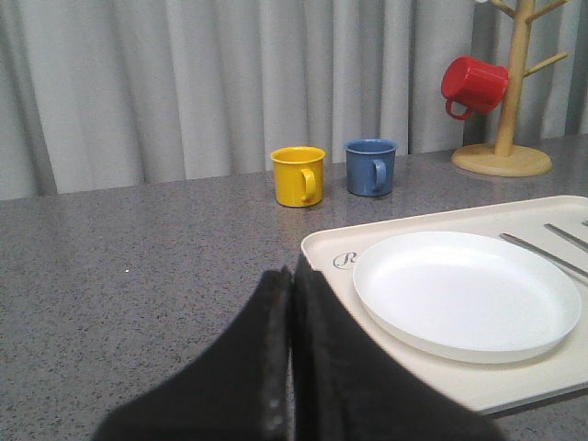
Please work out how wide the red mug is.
9.6 centimeters

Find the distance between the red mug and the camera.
68.1 centimeters

